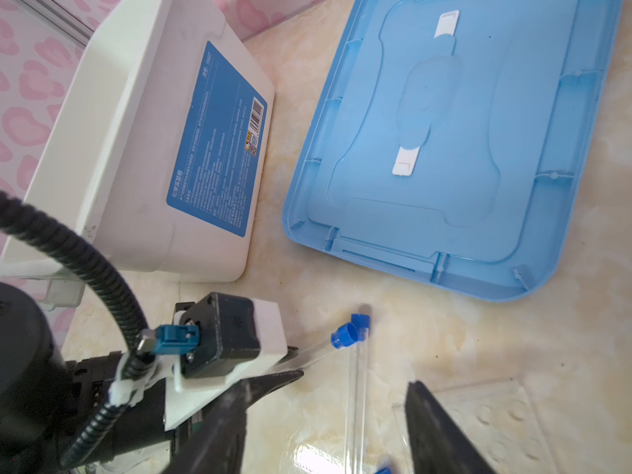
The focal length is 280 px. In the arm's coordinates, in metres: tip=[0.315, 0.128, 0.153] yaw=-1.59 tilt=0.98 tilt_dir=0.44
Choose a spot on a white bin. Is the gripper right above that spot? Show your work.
White bin: pixel (155, 192)
Going straight down, the gripper lands at: (429, 374)
Gap right in the picture ≈ -0.180 m
Gap up in the picture ≈ 0.138 m
Picture right, in the arm's axes = (cos(yaw), sin(yaw)) = (cos(-1.59), sin(-1.59)) = (-0.019, -1.000)
Picture up, in the arm's axes = (-sin(yaw), cos(yaw)) = (1.000, -0.019)
Move = gap right × picture right + gap up × picture up = -0.180 × (-0.019, -1.000) + 0.138 × (1.000, -0.019) = (0.141, 0.177) m
New position = tip + move = (0.315, 0.128) + (0.141, 0.177) = (0.456, 0.305) m
Length of the move = √(0.141² + 0.177²) = 0.226 m
Lined up (within 0.02 m)? 0.226 ≥ 0.02, so no
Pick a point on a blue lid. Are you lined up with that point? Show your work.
Blue lid: pixel (433, 190)
Going straight down, the gripper lands at: (429, 374)
Gap right in the picture ≈ 0.024 m
Gap up in the picture ≈ 0.134 m
Picture right, in the arm's axes = (cos(yaw), sin(yaw)) = (cos(-1.59), sin(-1.59)) = (-0.019, -1.000)
Picture up, in the arm's axes = (-sin(yaw), cos(yaw)) = (1.000, -0.019)
Move = gap right × picture right + gap up × picture up = 0.024 × (-0.019, -1.000) + 0.134 × (1.000, -0.019) = (0.134, -0.027) m
New position = tip + move = (0.315, 0.128) + (0.134, -0.027) = (0.449, 0.101) m
Length of the move = √(0.134² + (-0.027)²) = 0.137 m
Lined up (within 0.02 m)? 0.137 ≥ 0.02, so no
